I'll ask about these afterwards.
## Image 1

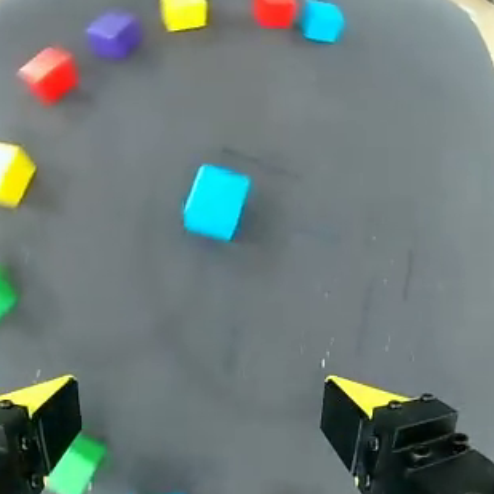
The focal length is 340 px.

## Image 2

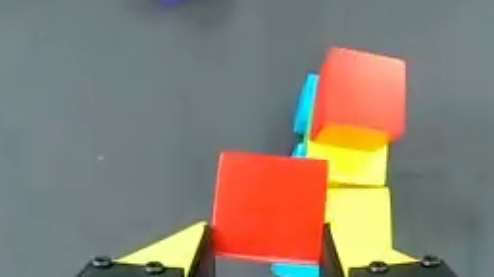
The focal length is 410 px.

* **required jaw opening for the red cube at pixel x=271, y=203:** 3.0 centimeters
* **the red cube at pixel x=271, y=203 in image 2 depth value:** 10.7 centimeters
